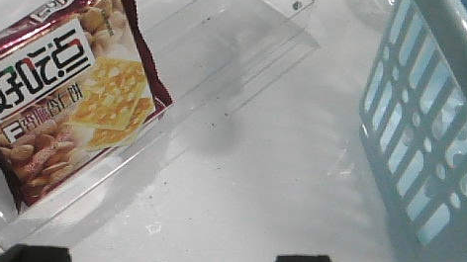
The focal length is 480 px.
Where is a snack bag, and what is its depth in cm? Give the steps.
Position in the image: (61, 89)
Edges: (22, 19), (104, 153)
Size in the image = √((104 - 22)² + (153 - 19)²) = 157 px
True size ≈ 11.2 cm
Depth = focal length × true size / size in the image = 480 × 11.2 / 157 = 34.2 cm
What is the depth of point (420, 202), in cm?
32.1
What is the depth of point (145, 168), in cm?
39.5
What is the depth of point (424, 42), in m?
0.28
